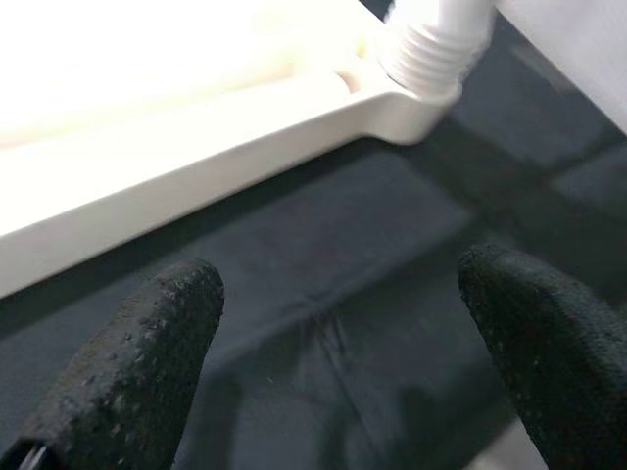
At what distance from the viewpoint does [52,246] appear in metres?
0.14

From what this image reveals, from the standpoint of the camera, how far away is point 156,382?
0.07 m

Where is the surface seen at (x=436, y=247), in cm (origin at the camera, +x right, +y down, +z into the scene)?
(6.2, 0.5, 20.0)

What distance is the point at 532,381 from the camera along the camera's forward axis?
73mm

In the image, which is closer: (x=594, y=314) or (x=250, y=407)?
(x=594, y=314)

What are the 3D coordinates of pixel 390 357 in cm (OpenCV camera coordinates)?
(3.2, 5.1, 16.7)

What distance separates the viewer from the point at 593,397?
0.06 m

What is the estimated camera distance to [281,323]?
0.17 meters

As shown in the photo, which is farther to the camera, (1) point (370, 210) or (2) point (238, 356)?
(1) point (370, 210)

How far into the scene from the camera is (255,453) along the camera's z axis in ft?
0.46

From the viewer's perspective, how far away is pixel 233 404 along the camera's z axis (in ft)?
0.48

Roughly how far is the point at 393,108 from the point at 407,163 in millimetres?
31

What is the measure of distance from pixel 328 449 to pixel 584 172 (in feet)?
0.80

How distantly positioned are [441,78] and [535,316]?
7.02 inches

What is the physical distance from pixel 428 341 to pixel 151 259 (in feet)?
0.41

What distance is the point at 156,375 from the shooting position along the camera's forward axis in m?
0.07

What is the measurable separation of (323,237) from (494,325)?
111 mm

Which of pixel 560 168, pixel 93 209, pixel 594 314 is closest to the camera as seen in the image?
pixel 594 314

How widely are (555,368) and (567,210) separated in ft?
0.69

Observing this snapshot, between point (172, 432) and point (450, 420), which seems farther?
point (450, 420)

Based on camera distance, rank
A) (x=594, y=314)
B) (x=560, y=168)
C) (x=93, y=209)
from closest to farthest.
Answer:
(x=594, y=314)
(x=93, y=209)
(x=560, y=168)

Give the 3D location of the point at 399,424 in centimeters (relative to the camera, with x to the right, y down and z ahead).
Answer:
(3.3, 7.3, 15.5)

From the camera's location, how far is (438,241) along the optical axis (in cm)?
20.2
